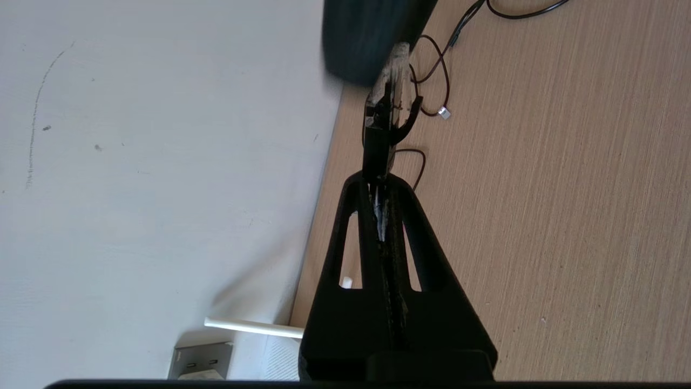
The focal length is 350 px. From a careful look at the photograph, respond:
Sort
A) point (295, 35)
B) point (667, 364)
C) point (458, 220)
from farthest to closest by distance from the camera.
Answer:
point (295, 35)
point (458, 220)
point (667, 364)

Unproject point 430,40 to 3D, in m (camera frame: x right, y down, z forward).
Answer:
(0.122, -0.235, 0.517)

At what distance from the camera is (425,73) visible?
1.682ft

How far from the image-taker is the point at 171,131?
44.1cm

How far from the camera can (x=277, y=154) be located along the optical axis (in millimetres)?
551

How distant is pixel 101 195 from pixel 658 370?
569 mm

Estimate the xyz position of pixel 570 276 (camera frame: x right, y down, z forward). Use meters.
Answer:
(0.218, 0.075, 0.342)

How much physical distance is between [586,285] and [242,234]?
43.5 centimetres

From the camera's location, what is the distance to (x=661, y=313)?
293 mm

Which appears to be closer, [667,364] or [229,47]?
[667,364]

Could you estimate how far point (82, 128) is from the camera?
37.8 centimetres

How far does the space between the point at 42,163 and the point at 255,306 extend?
1.101ft

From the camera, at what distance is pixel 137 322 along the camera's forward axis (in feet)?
1.454

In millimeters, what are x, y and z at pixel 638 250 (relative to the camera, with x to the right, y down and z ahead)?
(259, 45, 310)

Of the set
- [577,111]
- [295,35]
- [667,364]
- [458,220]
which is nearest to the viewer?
[667,364]

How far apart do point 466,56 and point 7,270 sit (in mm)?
584

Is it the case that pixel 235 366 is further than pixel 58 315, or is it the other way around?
pixel 235 366

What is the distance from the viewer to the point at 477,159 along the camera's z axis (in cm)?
43.2

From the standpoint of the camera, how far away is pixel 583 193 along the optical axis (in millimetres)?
347

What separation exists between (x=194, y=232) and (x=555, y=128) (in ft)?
1.520

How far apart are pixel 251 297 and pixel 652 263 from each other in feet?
1.634

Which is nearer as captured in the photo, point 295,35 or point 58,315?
point 58,315

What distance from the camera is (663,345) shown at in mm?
288
